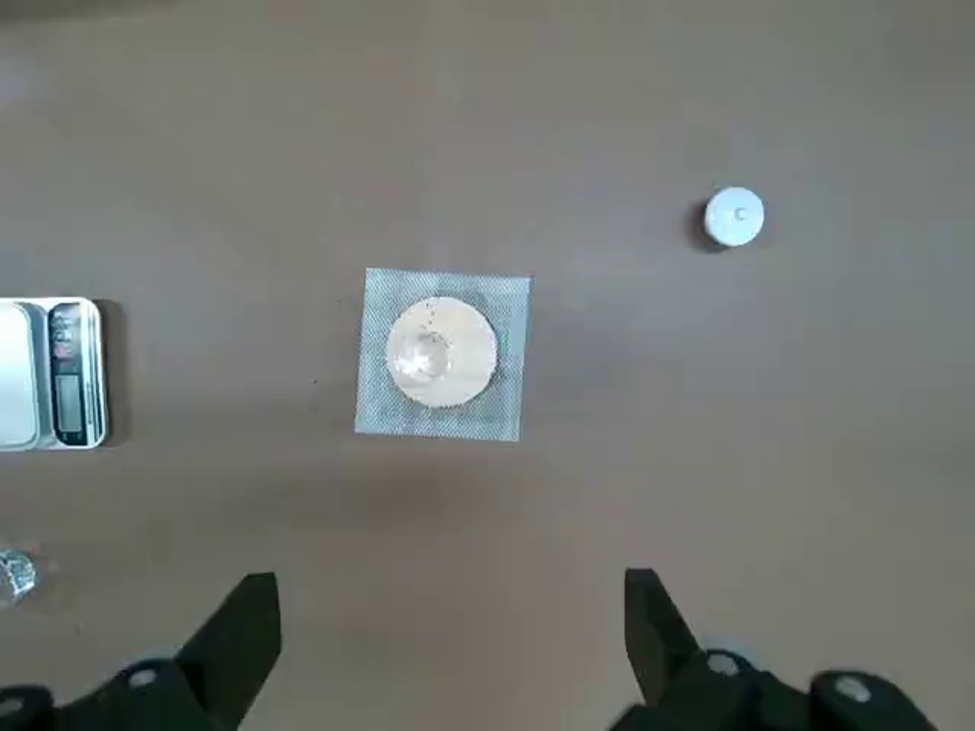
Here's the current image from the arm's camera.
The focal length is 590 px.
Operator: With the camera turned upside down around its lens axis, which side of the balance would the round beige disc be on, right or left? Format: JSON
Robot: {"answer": "left"}
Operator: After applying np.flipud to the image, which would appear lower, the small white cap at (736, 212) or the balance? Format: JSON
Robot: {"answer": "the small white cap"}
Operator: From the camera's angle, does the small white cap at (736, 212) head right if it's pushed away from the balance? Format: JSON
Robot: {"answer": "yes"}
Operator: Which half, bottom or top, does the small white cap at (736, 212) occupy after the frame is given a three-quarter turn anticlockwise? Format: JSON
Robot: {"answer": "bottom"}
